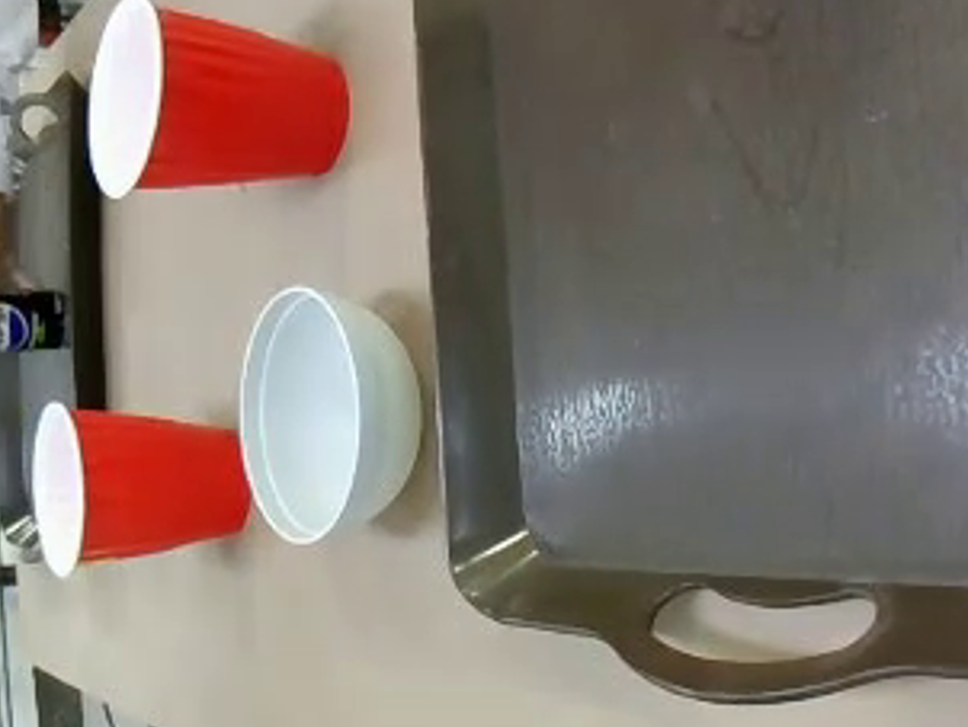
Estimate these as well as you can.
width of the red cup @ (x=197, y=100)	76 mm.
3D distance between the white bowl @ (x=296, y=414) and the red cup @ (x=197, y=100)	157 mm.
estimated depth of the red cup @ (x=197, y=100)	496 mm.
